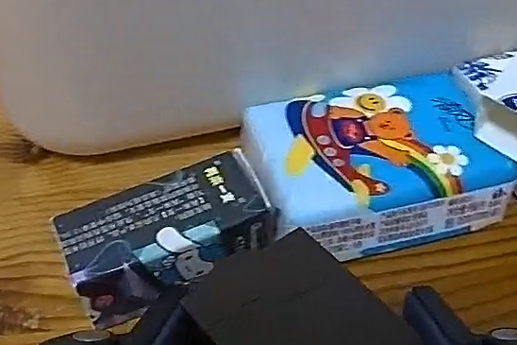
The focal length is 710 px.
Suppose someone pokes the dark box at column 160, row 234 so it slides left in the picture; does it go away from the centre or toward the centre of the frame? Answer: away from the centre
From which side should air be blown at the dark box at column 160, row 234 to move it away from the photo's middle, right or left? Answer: right
